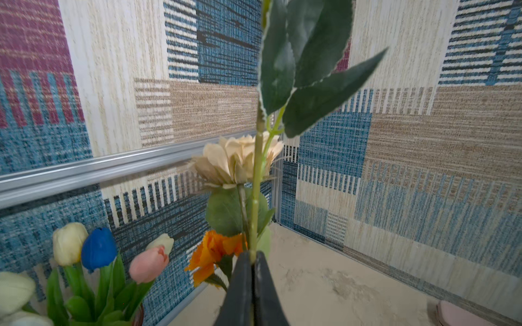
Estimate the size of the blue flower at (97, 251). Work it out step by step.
Real span ≈ 4.0 cm
Edges: (92, 232), (102, 266)
Apparent span = √((102 - 92)² + (266 - 232)²) = 35 px
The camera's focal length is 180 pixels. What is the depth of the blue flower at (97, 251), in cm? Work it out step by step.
Distance = focal length · real span / apparent span = 180 · 4.0 / 35 = 20.6 cm
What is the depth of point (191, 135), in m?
0.433
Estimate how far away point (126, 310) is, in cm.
23.4
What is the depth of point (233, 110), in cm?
52.3
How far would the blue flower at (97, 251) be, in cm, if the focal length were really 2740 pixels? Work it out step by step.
Distance = focal length · real span / apparent span = 2740 · 4.0 / 35 = 313.1 cm
